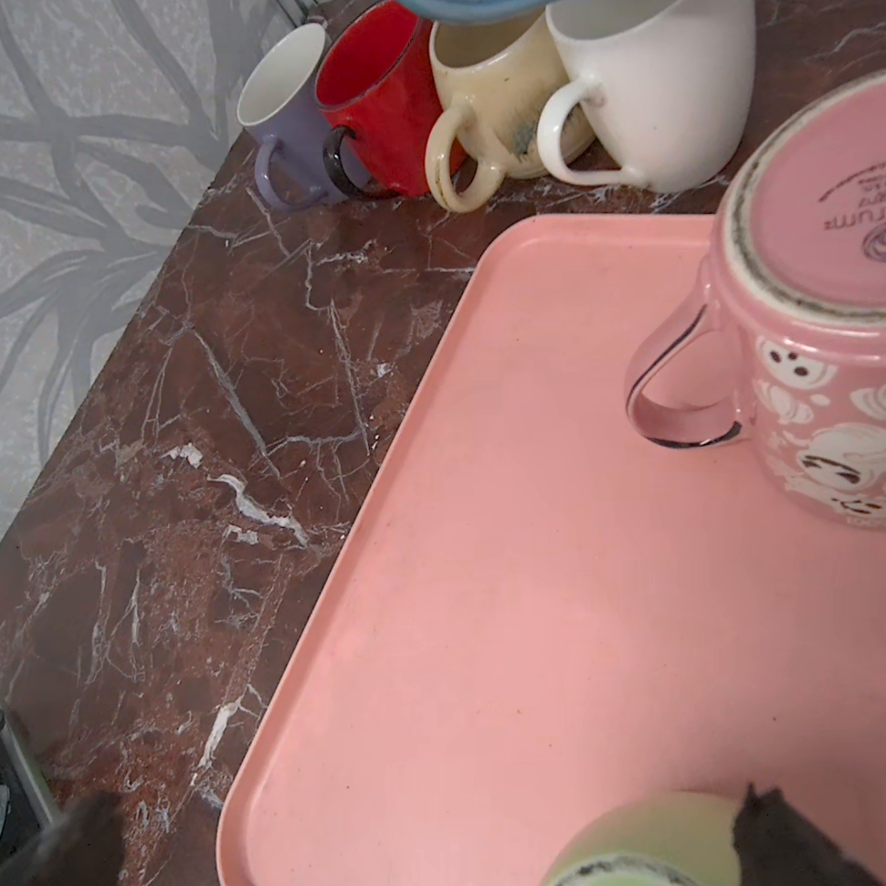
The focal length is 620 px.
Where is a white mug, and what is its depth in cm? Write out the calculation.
Pixel: (660, 89)
Edges: (559, 53), (754, 66)
Span in pixels = sqrt((754 - 559)**2 + (66 - 53)**2) = 195 px
Real span ~ 8.9 cm
Depth = focal length * real span / span in pixels = 620 * 8.9 / 195 = 28.3 cm
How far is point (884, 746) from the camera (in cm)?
20.2
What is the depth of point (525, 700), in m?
0.272
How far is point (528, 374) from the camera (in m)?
0.337
